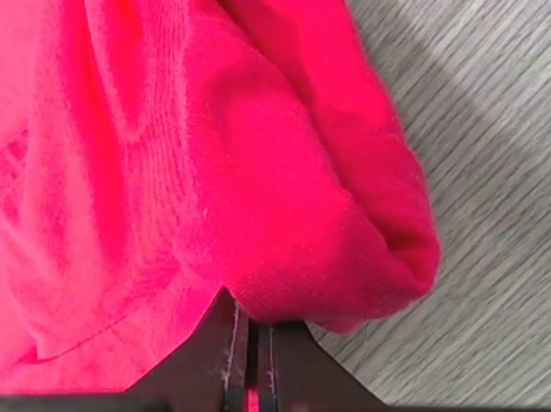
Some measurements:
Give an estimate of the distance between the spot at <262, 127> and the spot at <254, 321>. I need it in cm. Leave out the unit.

5

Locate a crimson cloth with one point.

<234, 162>

